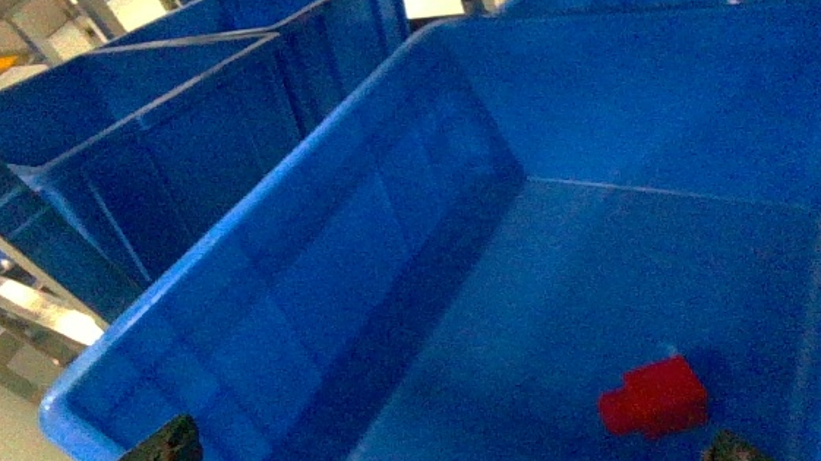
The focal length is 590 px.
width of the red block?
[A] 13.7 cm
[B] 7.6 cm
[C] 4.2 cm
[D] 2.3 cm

C

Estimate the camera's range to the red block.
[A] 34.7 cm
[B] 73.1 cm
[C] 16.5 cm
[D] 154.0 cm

A

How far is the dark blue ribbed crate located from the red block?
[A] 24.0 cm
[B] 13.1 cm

A

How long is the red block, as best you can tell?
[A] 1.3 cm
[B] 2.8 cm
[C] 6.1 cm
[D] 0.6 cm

C

